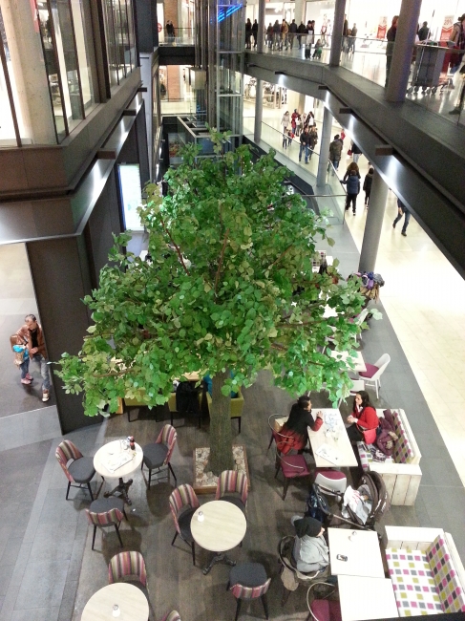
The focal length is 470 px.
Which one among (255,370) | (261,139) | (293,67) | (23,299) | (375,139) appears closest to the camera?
(255,370)

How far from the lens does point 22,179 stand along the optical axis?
5.15 metres

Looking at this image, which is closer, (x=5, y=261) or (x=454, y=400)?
(x=454, y=400)

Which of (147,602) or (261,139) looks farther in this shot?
(261,139)

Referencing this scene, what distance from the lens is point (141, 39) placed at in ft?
59.2

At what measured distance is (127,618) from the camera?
465 centimetres

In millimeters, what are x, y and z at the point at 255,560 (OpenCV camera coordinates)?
(283, 3081, 5785)

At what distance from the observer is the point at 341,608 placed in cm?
475

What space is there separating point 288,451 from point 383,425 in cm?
152

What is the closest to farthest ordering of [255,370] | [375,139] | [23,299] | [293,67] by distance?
[255,370] < [375,139] < [23,299] < [293,67]

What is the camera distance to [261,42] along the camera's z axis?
2033cm

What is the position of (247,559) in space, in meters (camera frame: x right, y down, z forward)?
(0.19, 3.08, 5.80)

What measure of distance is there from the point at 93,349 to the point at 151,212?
1.51 metres

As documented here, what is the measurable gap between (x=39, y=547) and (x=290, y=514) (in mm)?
3268

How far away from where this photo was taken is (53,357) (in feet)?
23.1

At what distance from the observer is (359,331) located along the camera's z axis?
4.54 metres

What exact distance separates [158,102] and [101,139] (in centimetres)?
1614

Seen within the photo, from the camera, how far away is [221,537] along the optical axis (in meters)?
5.36

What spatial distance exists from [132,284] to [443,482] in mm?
5395

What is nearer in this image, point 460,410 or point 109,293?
point 109,293

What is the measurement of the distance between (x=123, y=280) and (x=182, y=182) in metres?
1.64

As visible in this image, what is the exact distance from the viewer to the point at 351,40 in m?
12.7

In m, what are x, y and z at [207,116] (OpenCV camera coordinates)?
(-1.10, -8.61, 20.78)
